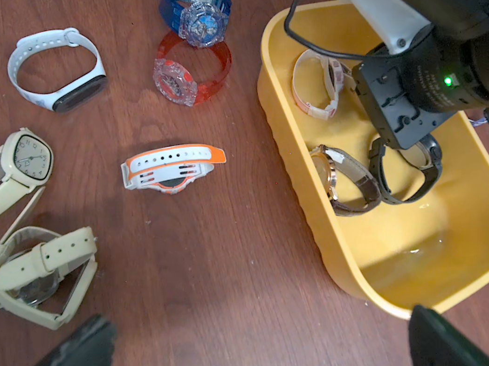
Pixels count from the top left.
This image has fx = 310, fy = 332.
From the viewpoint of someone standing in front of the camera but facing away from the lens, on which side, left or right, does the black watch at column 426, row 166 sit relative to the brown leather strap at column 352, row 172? right
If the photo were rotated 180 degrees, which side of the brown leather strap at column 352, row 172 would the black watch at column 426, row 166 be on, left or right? left
